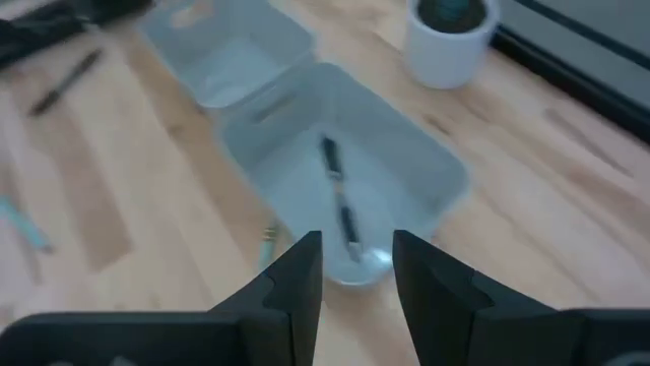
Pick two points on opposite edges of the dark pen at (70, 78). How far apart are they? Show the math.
Real size ≈ 13.4 cm
Edge pixels: (32, 116), (100, 50)
Size in the image = √((100 − 32)² + (116 − 50)²) = 95 px
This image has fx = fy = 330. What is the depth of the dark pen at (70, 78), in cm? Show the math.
Depth = focal length × real size ÷ size in the image = 330 × 13.4 ÷ 95 = 46.5 cm
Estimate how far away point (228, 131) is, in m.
0.304
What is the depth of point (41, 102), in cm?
45.4
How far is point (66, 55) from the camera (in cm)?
49.8
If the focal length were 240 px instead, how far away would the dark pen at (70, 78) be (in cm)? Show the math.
Depth = focal length × real size ÷ size in the image = 240 × 13.4 ÷ 95 = 33.9 cm
